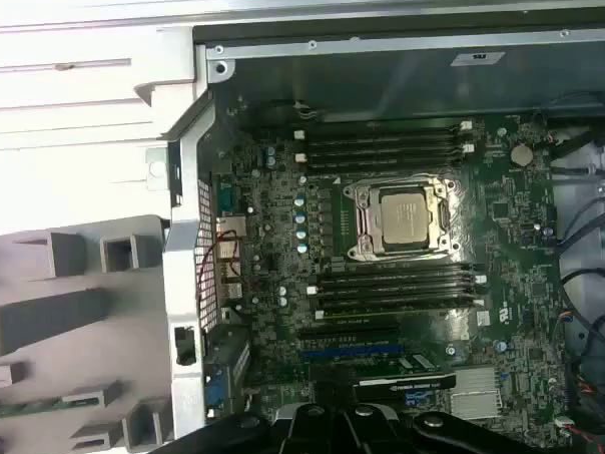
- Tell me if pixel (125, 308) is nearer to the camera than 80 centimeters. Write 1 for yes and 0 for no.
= 1
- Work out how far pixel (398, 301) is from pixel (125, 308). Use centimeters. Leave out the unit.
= 25
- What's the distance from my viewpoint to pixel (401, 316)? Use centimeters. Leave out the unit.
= 35
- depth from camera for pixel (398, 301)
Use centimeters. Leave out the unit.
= 35
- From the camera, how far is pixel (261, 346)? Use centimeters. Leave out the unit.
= 35
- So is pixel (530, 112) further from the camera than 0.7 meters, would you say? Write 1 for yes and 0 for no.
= 0
